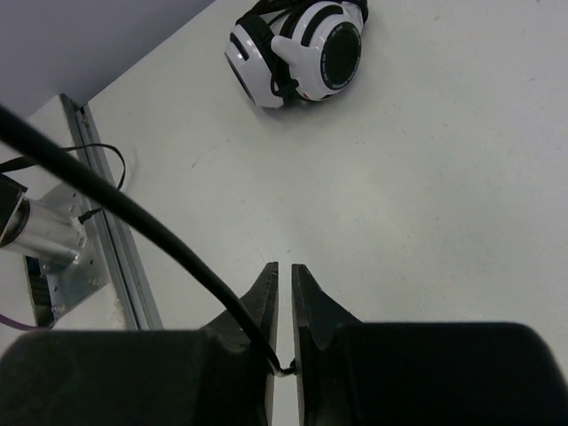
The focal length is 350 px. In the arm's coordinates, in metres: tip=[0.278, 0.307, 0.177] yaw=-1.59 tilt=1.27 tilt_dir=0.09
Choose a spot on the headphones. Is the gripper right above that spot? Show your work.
Headphones: pixel (306, 62)
Spot straight below the gripper: (357, 320)
Offset right in the picture ~ -0.015 m
Offset up in the picture ~ 0.238 m
Picture right, in the arm's axes = (cos(yaw), sin(yaw)) = (cos(-1.59), sin(-1.59)) = (-0.019, -1.000)
Picture up, in the arm's axes = (-sin(yaw), cos(yaw)) = (1.000, -0.019)
Move = offset right * picture right + offset up * picture up = -0.015 * (-0.019, -1.000) + 0.238 * (1.000, -0.019) = (0.238, 0.010) m
New position = tip + move = (0.278, 0.307) + (0.238, 0.010) = (0.516, 0.317) m
Length of the move = sqrt(0.238**2 + 0.010**2) = 0.238 m
Lined up (within 0.02 m)? 0.238 >= 0.02, so no
